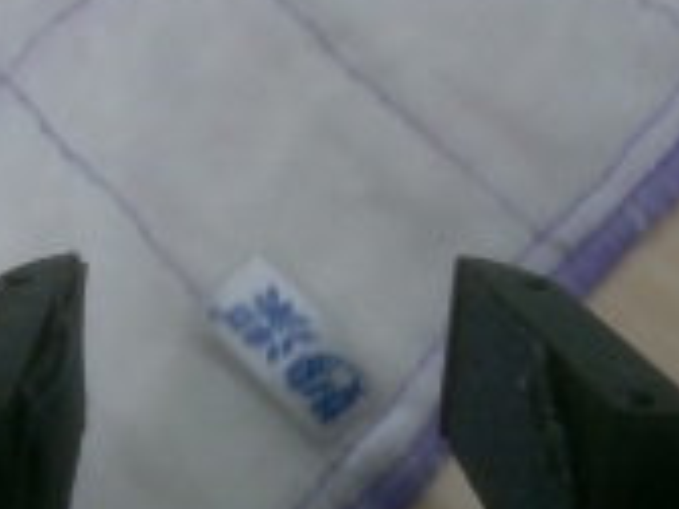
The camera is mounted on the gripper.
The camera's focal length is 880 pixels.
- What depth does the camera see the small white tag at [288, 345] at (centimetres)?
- Approx. 13.1 centimetres.
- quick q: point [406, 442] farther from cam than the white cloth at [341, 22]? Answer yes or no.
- No.
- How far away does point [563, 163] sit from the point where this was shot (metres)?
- Approx. 0.147 metres.
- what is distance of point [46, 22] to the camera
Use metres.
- Approx. 0.147 metres.
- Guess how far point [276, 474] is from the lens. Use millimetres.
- Approx. 124 millimetres.
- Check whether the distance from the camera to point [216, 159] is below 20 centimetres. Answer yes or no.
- Yes.
